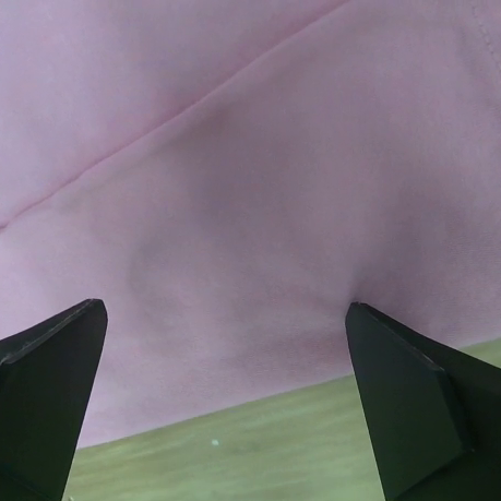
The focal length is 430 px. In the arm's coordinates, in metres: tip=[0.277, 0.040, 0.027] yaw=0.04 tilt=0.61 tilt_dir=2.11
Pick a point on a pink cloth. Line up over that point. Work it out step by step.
Pink cloth: at (230, 169)
Going straight down, the gripper lands at: (237, 294)
Offset right in the image ~ -0.002 m
Offset up in the image ~ 0.047 m
Image right, in the arm's axes = (cos(yaw), sin(yaw)) = (cos(0.04), sin(0.04)) = (0.999, 0.040)
Image up, in the arm's axes = (-sin(yaw), cos(yaw)) = (-0.040, 0.999)
Move = offset right * image right + offset up * image up = -0.002 * (0.999, 0.040) + 0.047 * (-0.040, 0.999) = (-0.004, 0.047) m
Target = tip + move = (0.277, 0.040) + (-0.004, 0.047) = (0.273, 0.087) m
Distance to move = sqrt((-0.004)**2 + 0.047**2) = 0.047 m
Already lined up (within 0.02 m)? 0.047 >= 0.02, so no
